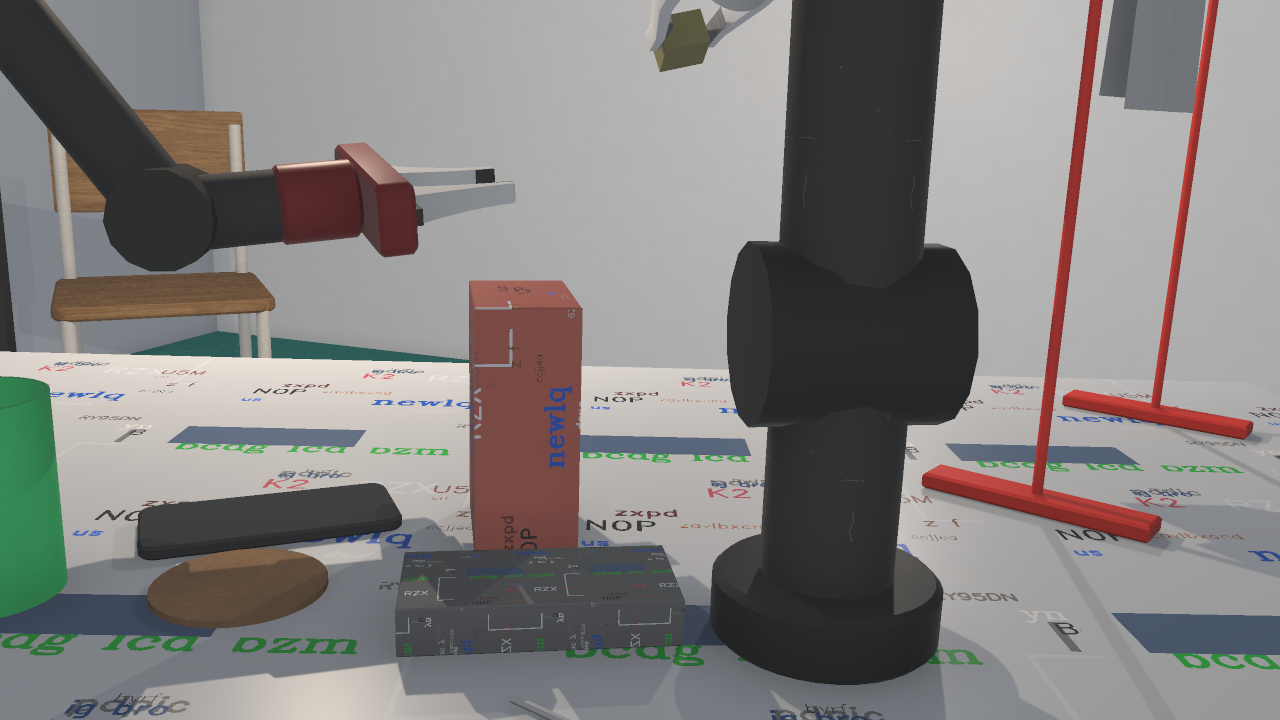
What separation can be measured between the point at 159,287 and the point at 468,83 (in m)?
1.489

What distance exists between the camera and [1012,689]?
1.743ft

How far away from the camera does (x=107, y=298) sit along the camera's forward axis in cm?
231.9

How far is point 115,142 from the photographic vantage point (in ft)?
2.344

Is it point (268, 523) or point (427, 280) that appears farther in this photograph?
point (427, 280)

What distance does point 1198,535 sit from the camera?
73.8 centimetres

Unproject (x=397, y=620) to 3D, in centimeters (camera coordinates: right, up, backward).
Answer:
(-12.0, -12.9, -53.8)

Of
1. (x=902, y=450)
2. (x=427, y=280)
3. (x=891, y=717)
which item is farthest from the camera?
(x=427, y=280)

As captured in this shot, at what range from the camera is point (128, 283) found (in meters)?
2.506

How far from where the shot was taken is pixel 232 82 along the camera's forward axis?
3942 millimetres

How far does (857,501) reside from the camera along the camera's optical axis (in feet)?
1.743

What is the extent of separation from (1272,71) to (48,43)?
119.64 inches

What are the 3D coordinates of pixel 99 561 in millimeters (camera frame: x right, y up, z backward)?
(-318, -119, -642)

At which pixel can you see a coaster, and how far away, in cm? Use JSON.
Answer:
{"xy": [237, 588], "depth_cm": 60.3}

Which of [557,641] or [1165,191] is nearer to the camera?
[557,641]

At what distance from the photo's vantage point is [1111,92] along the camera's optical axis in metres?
0.786

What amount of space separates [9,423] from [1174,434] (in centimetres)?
90.4

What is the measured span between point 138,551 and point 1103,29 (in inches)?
118.02
